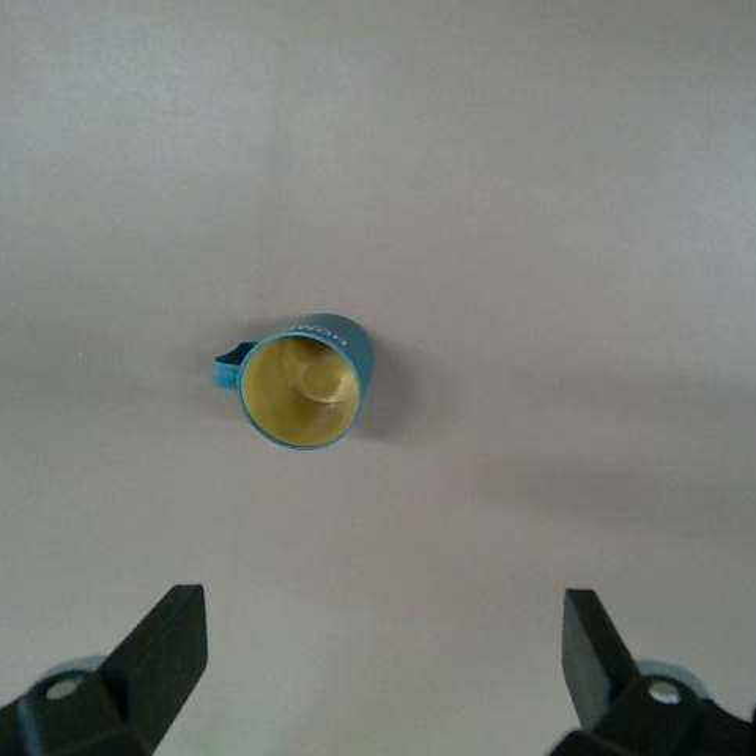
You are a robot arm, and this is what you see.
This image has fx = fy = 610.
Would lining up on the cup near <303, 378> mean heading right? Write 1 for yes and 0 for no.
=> 0
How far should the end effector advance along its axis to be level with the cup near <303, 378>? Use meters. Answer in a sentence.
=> Along where the gripper points, the separation between its tips and the cup near <303, 378> is 0.335 m.
